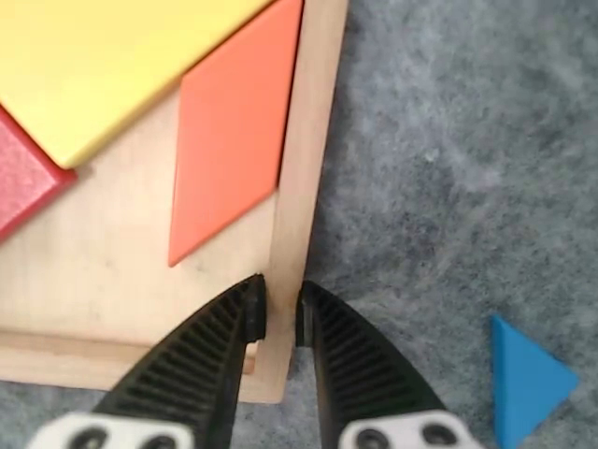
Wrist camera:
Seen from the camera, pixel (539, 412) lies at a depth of 13.3 cm.
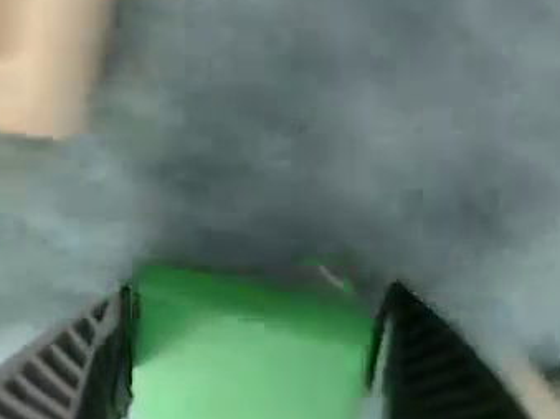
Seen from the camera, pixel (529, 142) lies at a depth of 12.2 cm.
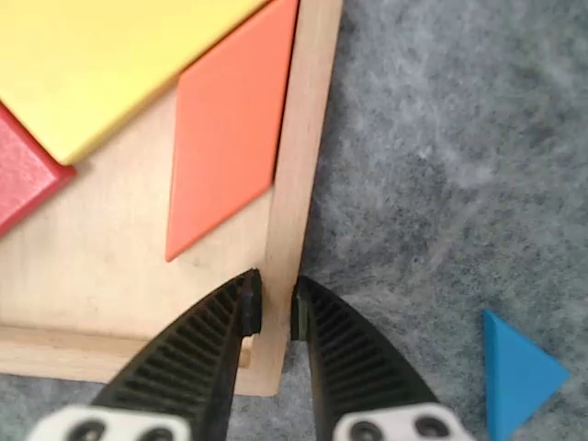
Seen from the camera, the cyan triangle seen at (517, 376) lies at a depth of 13.1 cm.
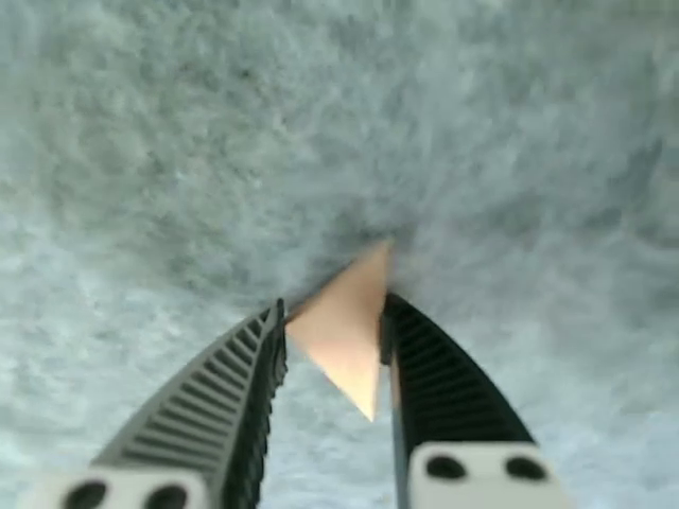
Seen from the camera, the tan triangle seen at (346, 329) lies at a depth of 11.9 cm.
